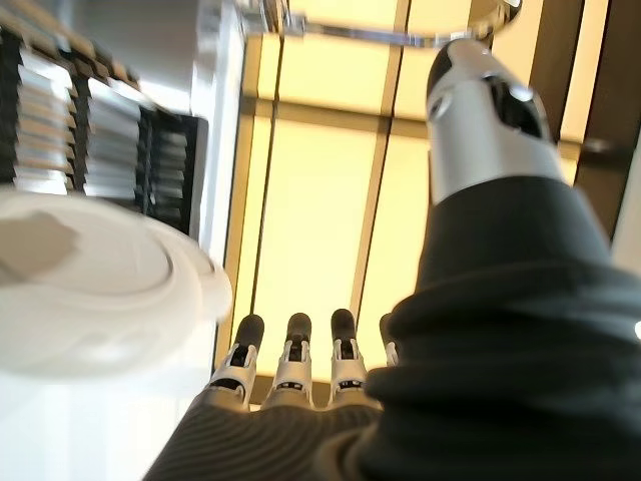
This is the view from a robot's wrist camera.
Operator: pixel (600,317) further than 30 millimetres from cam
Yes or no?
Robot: yes
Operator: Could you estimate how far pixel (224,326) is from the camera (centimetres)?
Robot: 65.8 centimetres
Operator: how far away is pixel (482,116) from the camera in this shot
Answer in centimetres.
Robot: 6.5 centimetres
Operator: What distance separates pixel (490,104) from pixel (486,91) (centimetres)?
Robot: 0.4 centimetres
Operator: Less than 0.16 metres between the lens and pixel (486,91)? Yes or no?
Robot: yes
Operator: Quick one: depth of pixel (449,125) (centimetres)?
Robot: 7.0 centimetres
